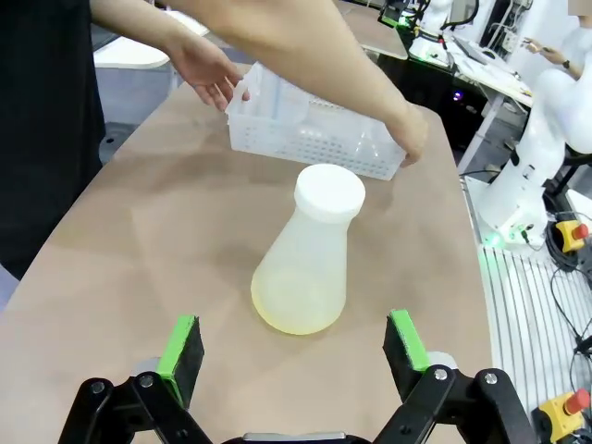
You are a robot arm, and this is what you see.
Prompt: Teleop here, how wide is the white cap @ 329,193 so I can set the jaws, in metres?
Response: approx. 0.049 m

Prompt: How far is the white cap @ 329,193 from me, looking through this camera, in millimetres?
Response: approx. 239 mm

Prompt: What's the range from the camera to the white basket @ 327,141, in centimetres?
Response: approx. 48.6 cm

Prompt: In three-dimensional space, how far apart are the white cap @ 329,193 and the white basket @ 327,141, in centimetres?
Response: approx. 27.0 cm

